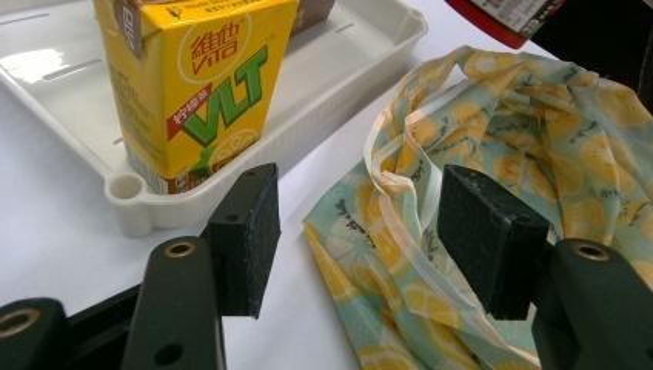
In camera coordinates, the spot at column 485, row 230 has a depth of 0.080 meters.
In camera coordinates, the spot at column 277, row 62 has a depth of 0.164 meters.
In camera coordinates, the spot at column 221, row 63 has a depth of 0.135 meters.
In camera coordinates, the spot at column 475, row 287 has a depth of 0.085 meters.
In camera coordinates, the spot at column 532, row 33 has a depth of 0.190 meters.
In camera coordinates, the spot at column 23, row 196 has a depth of 0.166 meters.
